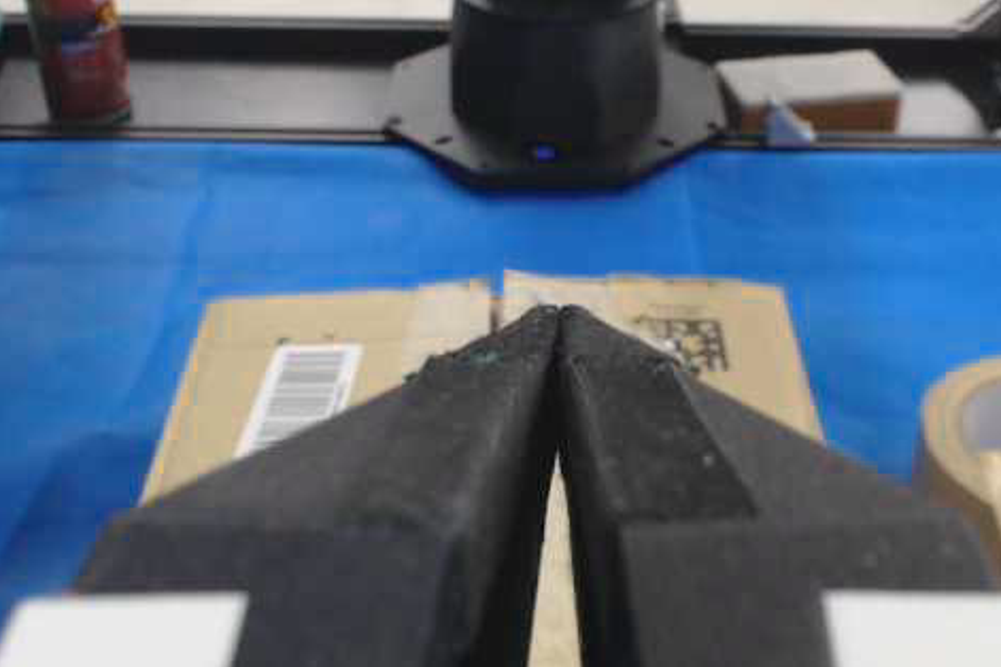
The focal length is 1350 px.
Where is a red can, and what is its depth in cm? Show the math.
Location: (75, 28)
Edge pixels: (33, 44), (120, 27)
Span in the image = √((120 - 33)² + (44 - 27)²) = 89 px
True span ≈ 5.3 cm
Depth = focal length · true span / span in the image = 1350 · 5.3 / 89 = 80.4 cm
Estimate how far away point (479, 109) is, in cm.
80.0
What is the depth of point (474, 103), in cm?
80.1
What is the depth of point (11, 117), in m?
0.85
